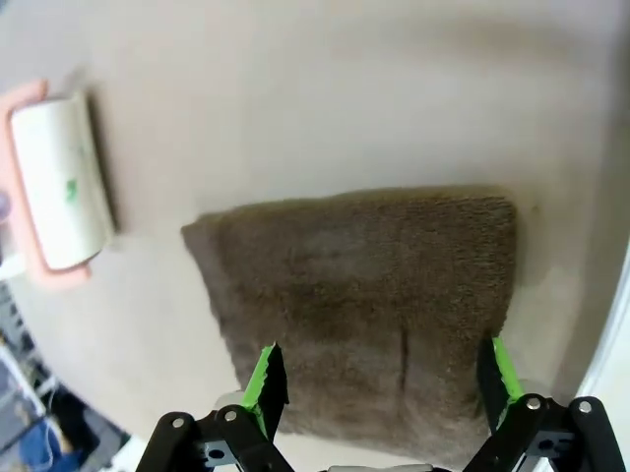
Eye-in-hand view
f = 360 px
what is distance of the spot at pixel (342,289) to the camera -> Around 16 centimetres.
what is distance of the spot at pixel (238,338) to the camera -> Around 20 centimetres.
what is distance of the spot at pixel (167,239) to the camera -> Around 21 centimetres.
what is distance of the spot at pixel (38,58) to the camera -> Around 21 centimetres.
